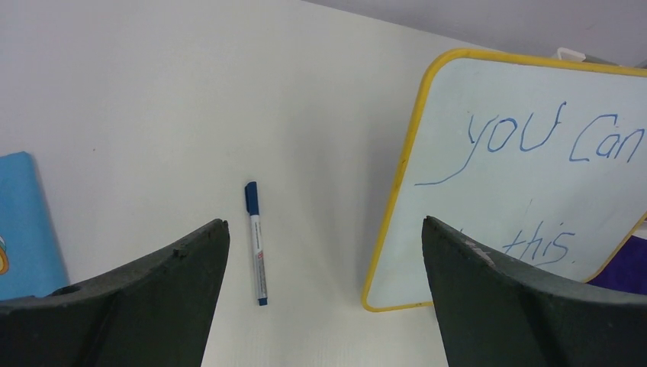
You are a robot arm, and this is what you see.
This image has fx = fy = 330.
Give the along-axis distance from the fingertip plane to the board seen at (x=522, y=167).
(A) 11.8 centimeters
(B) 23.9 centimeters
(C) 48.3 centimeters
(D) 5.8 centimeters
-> A
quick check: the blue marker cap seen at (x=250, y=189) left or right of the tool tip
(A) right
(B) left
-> B
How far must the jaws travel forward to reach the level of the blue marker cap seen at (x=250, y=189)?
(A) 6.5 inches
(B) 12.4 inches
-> A
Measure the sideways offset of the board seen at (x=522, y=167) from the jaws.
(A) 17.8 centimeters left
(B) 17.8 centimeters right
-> B
